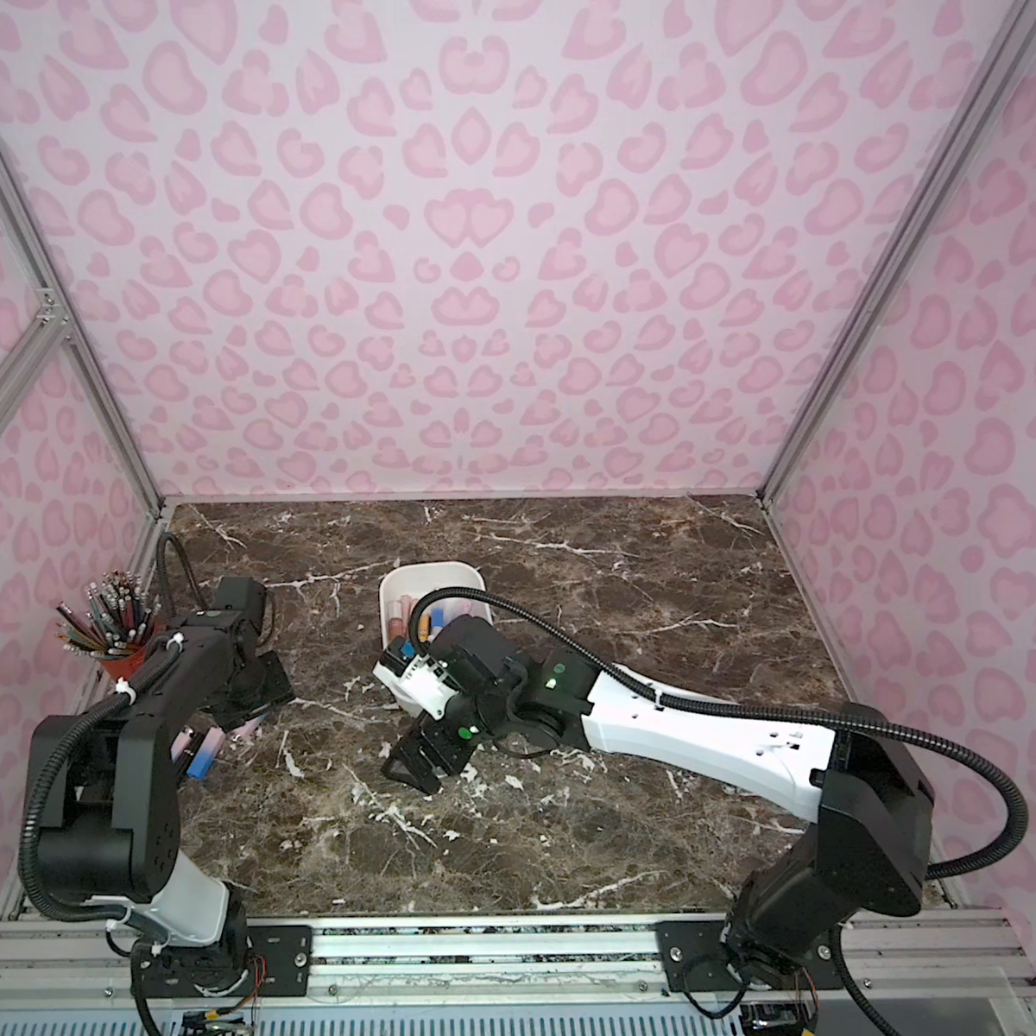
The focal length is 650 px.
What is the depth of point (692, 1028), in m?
0.711
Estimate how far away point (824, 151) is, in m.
0.830
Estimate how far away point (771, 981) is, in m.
0.646
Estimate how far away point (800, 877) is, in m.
0.531
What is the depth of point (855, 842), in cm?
42.6
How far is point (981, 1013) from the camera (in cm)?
72.1
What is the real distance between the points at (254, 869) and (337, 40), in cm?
100.7
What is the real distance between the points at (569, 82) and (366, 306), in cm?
38.8
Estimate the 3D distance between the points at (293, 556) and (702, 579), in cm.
71.7
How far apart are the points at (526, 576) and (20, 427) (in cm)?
80.2
